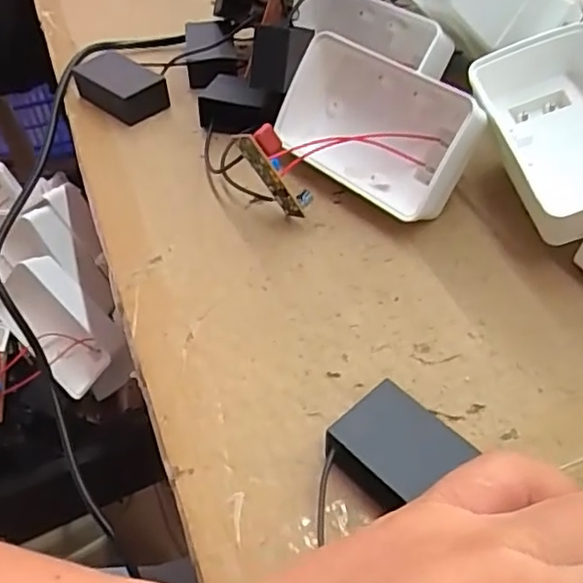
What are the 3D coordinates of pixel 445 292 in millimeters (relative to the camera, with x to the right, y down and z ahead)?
(62, 1, 250)

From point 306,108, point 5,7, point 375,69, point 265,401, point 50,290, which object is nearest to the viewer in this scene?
point 265,401

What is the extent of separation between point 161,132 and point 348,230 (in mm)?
128

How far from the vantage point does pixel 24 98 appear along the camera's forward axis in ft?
4.843

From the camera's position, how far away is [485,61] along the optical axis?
26.9 centimetres

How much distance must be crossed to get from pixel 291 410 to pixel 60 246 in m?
0.267

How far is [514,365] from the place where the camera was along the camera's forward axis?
0.741ft

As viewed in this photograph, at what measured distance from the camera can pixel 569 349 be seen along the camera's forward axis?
0.230 meters

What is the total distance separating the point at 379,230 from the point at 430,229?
2.3 centimetres

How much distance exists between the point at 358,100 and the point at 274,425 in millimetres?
164

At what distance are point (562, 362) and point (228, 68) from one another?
0.228 metres

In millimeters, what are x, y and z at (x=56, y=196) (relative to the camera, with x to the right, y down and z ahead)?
(-162, -66, 428)

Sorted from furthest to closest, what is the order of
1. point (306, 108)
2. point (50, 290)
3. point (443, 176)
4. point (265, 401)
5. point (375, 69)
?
point (50, 290) → point (306, 108) → point (375, 69) → point (443, 176) → point (265, 401)

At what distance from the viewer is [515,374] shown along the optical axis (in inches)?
8.79

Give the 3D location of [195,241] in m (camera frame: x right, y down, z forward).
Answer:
(-0.042, -0.022, 0.273)

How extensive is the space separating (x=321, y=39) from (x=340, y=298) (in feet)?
0.409

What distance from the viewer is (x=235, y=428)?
21.2cm

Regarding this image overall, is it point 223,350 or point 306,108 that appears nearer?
point 223,350

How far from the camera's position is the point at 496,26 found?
297 mm

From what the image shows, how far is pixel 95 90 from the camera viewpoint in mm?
343

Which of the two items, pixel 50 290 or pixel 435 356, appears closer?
pixel 435 356

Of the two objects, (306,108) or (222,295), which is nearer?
(222,295)

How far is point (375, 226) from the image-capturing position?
0.908ft
